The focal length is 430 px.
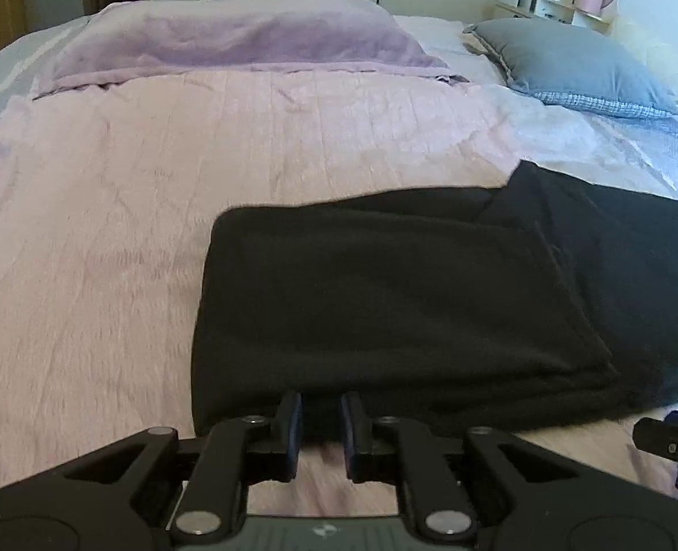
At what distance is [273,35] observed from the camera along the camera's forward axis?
2.002 feet

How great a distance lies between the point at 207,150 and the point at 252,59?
11.58 inches

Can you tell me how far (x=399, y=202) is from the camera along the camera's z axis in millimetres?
311

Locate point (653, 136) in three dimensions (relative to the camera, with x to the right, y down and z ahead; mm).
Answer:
(627, -287, 654)

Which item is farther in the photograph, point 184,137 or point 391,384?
point 184,137

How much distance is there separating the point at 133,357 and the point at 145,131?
1.112 feet

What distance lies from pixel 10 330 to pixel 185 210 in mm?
162

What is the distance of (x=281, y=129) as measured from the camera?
473mm

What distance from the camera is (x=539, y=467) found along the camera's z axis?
72 millimetres

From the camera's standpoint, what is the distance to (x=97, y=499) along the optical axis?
55 millimetres

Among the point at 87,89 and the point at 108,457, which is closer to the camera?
the point at 108,457

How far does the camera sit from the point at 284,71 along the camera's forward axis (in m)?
0.61

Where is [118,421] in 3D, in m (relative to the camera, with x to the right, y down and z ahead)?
(-0.102, 0.066, 0.172)

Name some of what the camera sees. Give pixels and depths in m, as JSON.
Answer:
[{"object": "grey pillow", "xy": [577, 66], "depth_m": 0.666}, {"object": "lilac blanket", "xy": [241, 40], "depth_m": 0.596}, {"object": "pink bedspread", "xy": [74, 252], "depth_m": 0.263}]

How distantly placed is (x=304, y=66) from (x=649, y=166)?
22.33 inches

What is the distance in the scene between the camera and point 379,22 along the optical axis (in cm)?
66.9

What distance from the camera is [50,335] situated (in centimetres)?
20.1

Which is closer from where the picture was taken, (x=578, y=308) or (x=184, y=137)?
(x=578, y=308)
